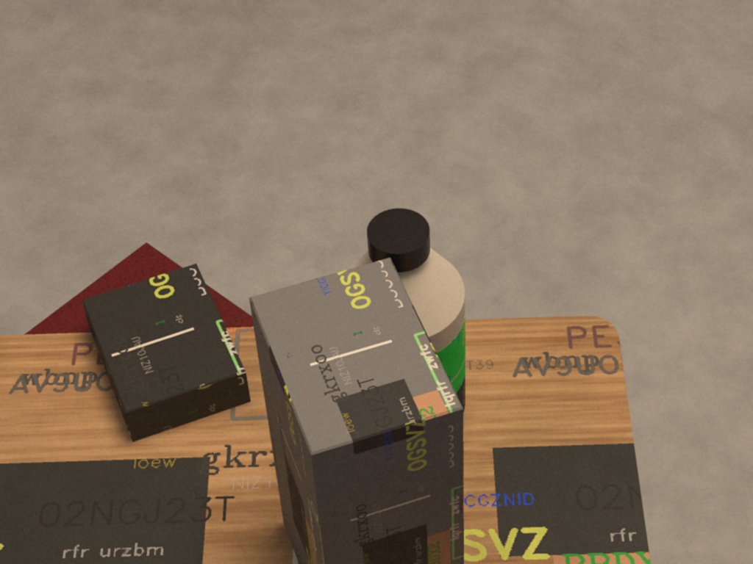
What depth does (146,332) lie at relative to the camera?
90.0 centimetres

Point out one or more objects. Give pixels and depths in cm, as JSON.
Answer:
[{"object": "box", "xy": [166, 352], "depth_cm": 89.0}]

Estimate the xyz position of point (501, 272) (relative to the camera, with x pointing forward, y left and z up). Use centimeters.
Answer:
(192.1, -14.7, 1.2)

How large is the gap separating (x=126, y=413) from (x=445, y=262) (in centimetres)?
19.3

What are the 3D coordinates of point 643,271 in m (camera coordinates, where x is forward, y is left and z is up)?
(1.912, -0.312, 0.012)

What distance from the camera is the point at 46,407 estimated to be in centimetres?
90.2

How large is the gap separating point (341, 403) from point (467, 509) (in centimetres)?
19.8

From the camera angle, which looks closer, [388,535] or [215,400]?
[388,535]

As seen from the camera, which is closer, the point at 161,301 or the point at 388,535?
the point at 388,535

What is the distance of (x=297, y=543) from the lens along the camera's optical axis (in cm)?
80.6

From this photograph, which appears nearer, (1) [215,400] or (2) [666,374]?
(1) [215,400]

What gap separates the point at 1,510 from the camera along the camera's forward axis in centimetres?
85.8

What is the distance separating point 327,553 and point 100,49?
1.611m

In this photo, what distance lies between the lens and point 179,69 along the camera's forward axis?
7.176 feet

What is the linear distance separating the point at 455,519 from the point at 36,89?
1567mm

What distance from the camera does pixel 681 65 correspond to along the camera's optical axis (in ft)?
7.052

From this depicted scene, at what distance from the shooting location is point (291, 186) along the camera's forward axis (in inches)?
79.93

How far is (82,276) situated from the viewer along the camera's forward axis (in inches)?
76.57
